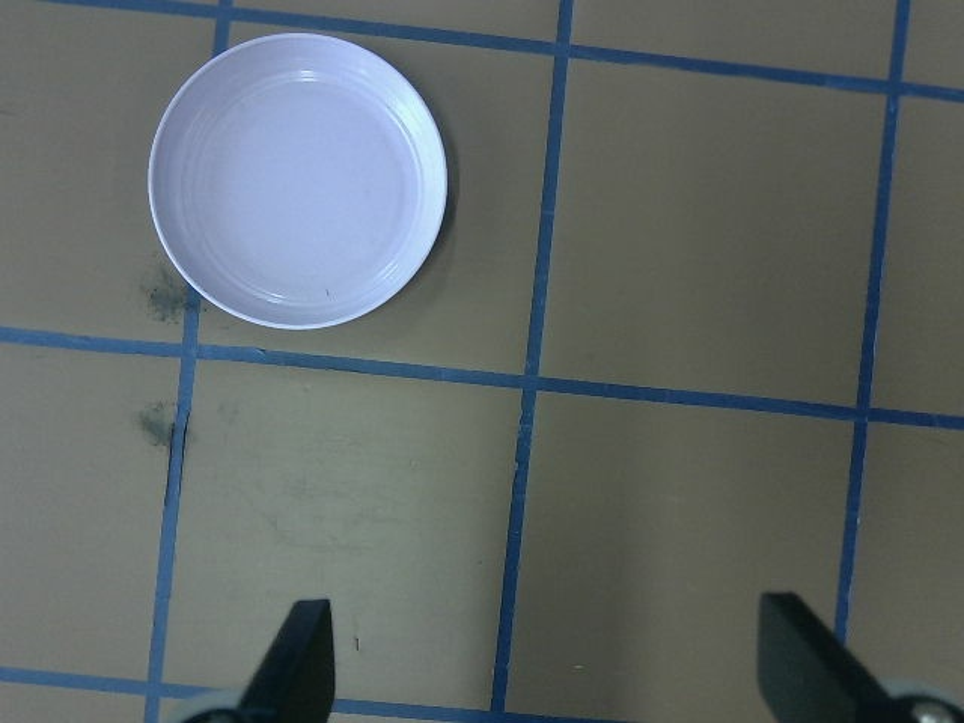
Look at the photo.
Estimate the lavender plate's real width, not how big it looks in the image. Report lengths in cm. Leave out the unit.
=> 19.9
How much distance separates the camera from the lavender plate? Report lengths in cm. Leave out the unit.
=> 48.4
